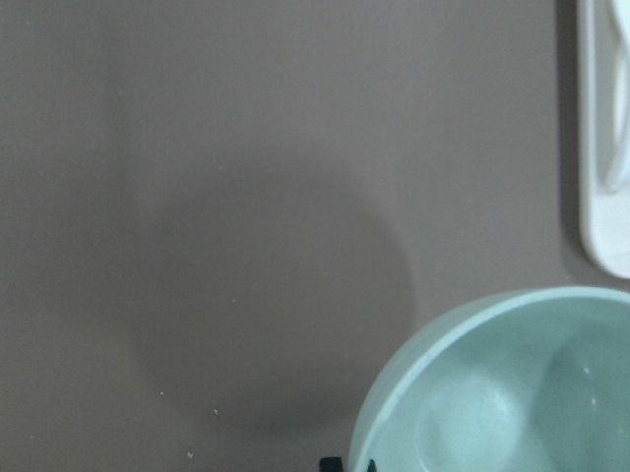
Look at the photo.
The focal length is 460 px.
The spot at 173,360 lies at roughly 21 centimeters from the camera.
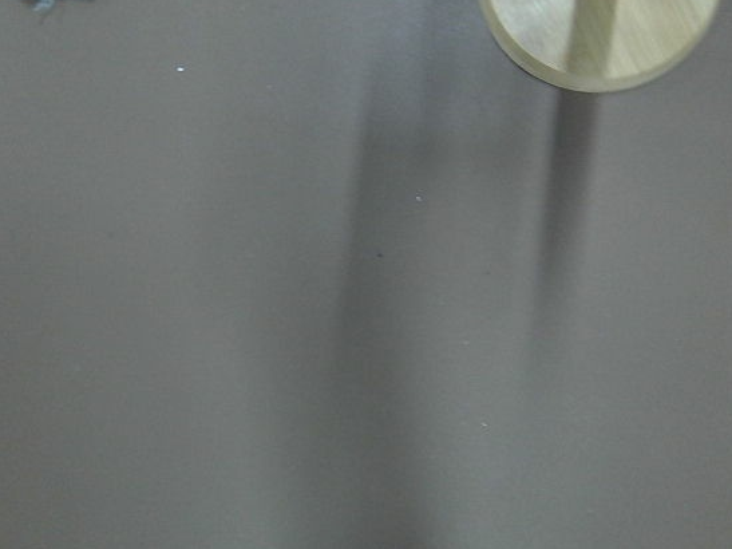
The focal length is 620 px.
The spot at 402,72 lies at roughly 40 centimeters from the camera.
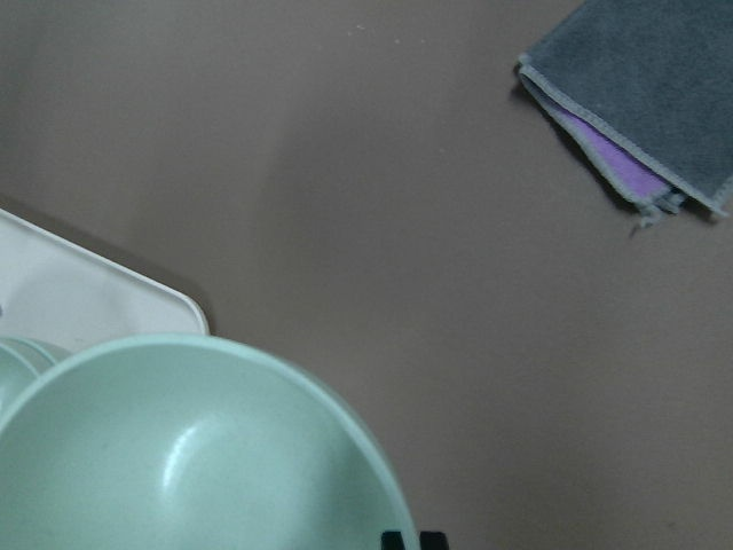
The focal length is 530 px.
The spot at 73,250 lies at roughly 40 centimeters from the camera.
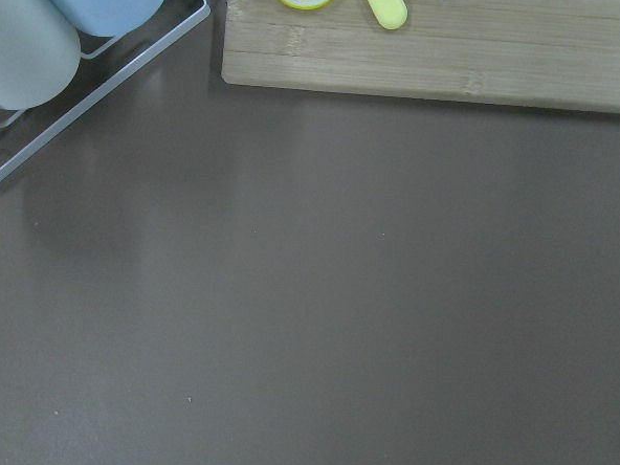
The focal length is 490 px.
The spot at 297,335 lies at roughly 38 centimeters from the camera.
